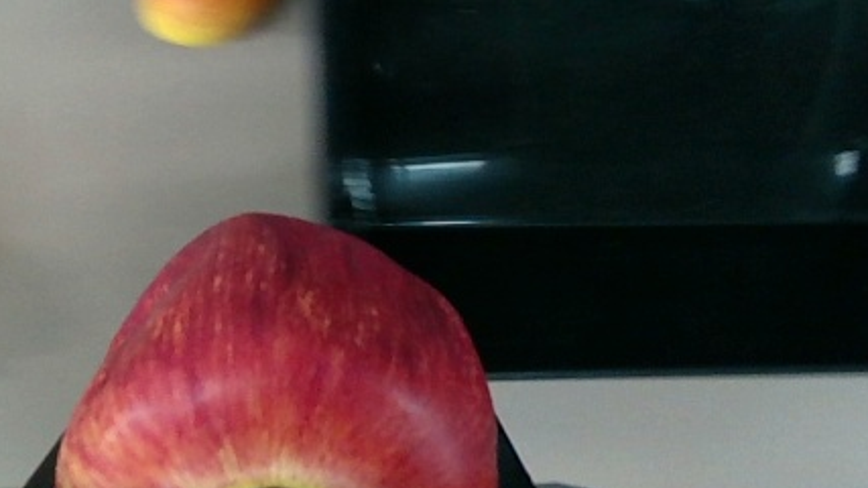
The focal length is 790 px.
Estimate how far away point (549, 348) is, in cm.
30.1
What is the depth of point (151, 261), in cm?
38.7
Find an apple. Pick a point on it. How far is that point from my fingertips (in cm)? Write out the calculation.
Where the fingertips would meet: pixel (290, 434), depth: about 16.4 cm
Apple: pixel (277, 452), depth: about 10.7 cm
Forward = object depth - fingertip depth = 10.7 - 16.4 = -5.7 cm
Right of the fingertips: about 0.2 cm
Down from the fingertips: about -1.9 cm
Total distance = sqrt(forward^2 + right^2 + down^2) = sqrt((-5.7)^2 + 0.2^2 + (-1.9)^2) = 6.0 cm
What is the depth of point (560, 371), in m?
0.291
